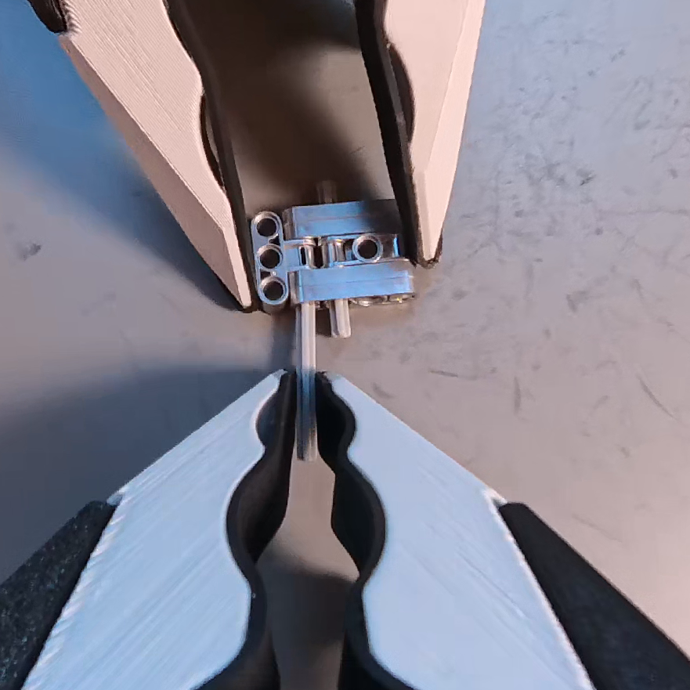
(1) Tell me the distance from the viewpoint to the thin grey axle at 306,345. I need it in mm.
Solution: The thin grey axle at 306,345 has a depth from the camera of 153 millimetres.
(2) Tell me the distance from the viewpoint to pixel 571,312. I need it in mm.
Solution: Pixel 571,312 has a depth from the camera of 162 millimetres.
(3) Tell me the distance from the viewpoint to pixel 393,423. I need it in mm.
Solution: Pixel 393,423 has a depth from the camera of 116 millimetres.
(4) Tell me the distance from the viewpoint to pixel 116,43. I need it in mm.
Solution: Pixel 116,43 has a depth from the camera of 124 millimetres.
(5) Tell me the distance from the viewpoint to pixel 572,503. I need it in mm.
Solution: Pixel 572,503 has a depth from the camera of 148 millimetres.
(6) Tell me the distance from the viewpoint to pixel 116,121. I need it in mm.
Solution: Pixel 116,121 has a depth from the camera of 133 millimetres.
